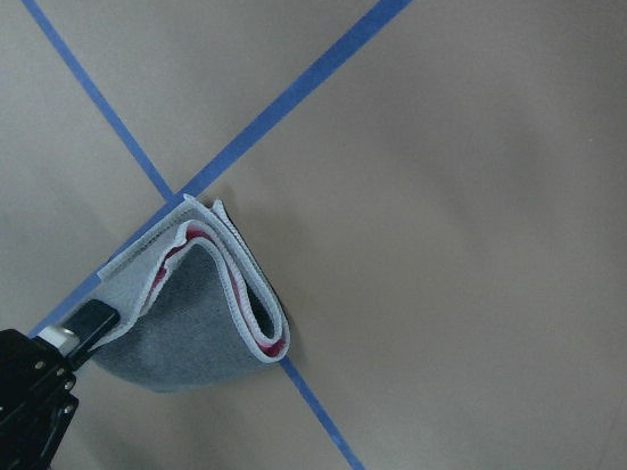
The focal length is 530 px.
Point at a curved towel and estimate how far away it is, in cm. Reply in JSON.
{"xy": [203, 321], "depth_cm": 33.2}
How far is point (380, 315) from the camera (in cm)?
29.7
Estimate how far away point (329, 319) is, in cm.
31.4
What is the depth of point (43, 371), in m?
0.256
